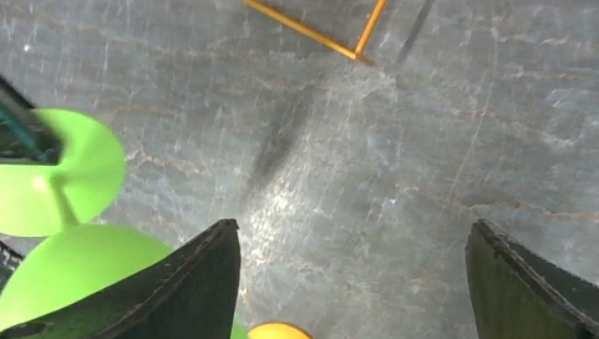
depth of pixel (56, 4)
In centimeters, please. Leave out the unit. 46.6
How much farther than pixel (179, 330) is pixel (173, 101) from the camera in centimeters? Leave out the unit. 32.7
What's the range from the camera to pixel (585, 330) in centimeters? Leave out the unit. 7.1
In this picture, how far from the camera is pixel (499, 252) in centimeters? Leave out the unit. 11.2
